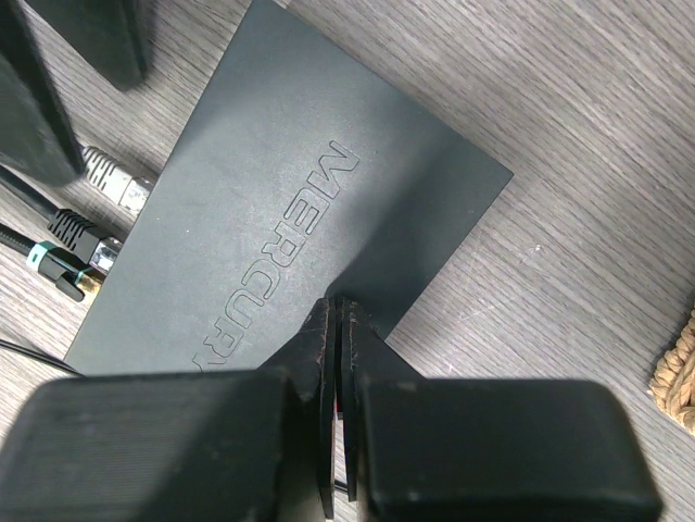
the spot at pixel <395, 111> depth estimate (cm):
14
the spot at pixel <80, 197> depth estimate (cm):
18
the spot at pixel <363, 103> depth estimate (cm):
14
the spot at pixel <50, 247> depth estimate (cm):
17
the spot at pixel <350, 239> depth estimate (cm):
15
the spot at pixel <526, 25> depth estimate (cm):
15
